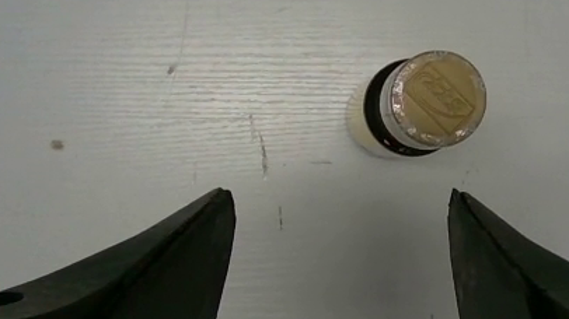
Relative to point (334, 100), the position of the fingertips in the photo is lower.
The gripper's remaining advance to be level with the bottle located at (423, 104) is 28 millimetres.
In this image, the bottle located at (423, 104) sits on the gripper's right.
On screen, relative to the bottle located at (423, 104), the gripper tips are lower.
